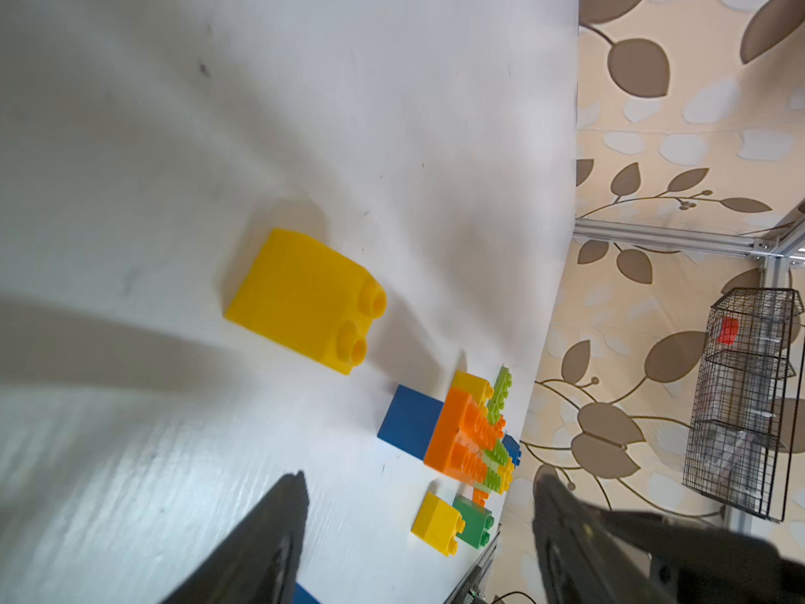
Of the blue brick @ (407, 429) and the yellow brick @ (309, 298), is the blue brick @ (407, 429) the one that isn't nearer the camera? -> yes
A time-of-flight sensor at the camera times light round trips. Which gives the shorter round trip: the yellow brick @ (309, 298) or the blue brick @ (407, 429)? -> the yellow brick
